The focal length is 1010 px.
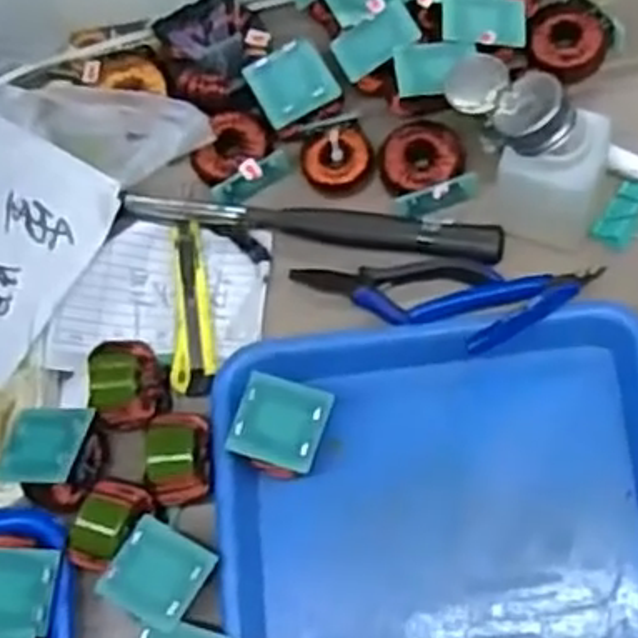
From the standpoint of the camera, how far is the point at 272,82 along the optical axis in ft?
2.029

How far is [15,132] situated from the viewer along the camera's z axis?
0.622 m

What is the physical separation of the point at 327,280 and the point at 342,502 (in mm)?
137

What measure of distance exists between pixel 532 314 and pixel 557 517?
117mm

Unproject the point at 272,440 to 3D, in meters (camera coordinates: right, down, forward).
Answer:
(-0.024, 0.065, 0.544)

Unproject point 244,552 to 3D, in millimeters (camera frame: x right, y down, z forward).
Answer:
(-39, 126, 551)

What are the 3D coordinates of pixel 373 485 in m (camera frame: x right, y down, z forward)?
(0.032, 0.096, 0.578)

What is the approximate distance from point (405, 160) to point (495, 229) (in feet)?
0.226

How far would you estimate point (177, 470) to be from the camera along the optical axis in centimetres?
54.9

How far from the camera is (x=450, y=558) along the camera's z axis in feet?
1.831

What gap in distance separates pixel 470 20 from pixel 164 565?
1.175 feet

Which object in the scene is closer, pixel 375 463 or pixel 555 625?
pixel 555 625

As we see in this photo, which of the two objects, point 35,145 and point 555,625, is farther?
point 35,145

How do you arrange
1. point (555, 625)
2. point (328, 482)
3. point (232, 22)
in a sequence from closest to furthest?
point (555, 625)
point (328, 482)
point (232, 22)

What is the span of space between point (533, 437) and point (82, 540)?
0.252m

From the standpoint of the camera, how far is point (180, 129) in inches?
24.11

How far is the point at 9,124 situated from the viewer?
2.053ft

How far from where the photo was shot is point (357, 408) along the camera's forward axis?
58.7cm

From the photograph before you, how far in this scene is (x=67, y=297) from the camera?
615mm

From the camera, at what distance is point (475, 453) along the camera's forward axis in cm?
57.5

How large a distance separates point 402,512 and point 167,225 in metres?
0.227

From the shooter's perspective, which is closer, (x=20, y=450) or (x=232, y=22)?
(x=20, y=450)

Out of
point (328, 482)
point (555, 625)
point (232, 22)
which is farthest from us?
point (232, 22)
